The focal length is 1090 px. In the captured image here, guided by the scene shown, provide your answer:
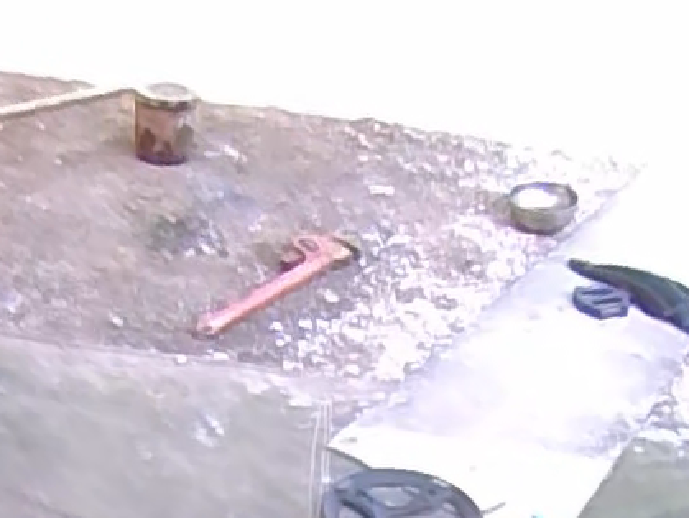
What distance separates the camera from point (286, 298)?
1.651 metres

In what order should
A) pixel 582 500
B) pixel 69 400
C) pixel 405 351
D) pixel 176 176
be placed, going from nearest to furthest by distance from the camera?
pixel 582 500, pixel 69 400, pixel 405 351, pixel 176 176

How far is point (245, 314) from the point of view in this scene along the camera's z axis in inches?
62.62

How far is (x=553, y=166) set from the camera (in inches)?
83.22

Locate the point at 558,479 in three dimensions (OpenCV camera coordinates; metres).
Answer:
(0.247, 0.254, 1.271)

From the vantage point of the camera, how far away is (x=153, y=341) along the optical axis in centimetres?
156.0

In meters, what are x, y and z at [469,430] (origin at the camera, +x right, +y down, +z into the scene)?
(0.154, 0.211, 1.354)

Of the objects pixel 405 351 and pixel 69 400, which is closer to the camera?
pixel 69 400

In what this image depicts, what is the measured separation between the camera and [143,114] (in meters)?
2.226

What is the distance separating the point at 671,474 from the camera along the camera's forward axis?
132.7cm

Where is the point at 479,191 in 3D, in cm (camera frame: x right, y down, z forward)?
(23.7, -11.9, 193.1)

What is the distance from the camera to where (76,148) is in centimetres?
221.6

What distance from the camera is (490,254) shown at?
5.826ft

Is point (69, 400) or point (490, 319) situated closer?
point (69, 400)

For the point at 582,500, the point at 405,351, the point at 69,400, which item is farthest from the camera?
the point at 405,351

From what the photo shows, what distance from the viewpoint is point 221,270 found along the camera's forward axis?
176.5 centimetres

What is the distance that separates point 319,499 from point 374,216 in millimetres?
821

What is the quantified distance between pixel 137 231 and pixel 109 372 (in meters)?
0.477

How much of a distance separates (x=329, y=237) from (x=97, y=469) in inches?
25.79

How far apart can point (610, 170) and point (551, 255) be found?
1.197 feet

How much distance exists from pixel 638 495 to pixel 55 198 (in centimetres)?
120.5

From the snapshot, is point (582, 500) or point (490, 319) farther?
point (490, 319)

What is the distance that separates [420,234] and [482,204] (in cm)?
12.0
